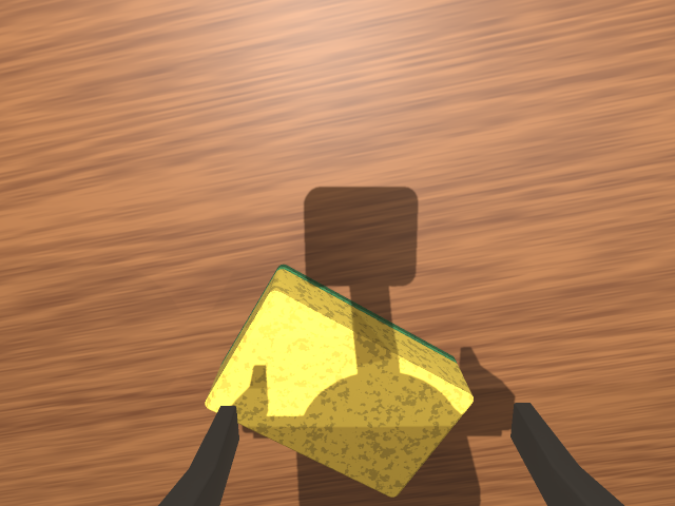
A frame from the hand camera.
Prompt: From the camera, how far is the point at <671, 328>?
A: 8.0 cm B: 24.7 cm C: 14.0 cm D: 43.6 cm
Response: B

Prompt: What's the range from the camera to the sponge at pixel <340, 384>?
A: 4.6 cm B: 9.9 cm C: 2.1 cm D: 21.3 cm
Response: D

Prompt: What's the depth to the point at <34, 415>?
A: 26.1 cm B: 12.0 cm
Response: A

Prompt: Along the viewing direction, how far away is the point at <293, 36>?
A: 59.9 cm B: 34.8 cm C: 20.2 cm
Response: C

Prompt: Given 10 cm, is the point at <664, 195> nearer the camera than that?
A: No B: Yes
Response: A

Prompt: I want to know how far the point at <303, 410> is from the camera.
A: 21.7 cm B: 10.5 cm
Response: A

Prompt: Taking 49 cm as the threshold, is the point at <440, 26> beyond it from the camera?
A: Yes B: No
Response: B

